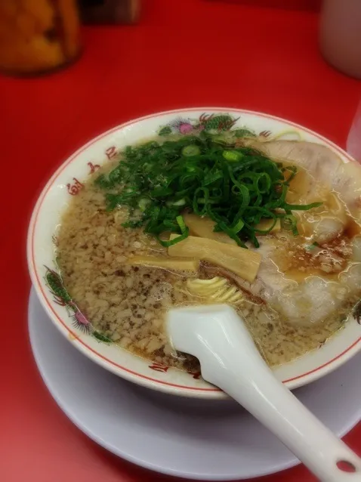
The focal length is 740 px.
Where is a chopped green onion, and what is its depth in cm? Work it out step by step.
Pixel: (201, 188)
Edge pixels: (94, 181), (319, 204)
Size in the image = sqrt((319 - 94)^2 + (204 - 181)^2) = 226 px
Physical size: about 12.0 cm
Depth = focal length * physical size / size in the image = 740 * 12.0 / 226 = 39.3 cm
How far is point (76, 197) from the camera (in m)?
0.409
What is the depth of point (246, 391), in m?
0.314
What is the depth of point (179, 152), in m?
0.421
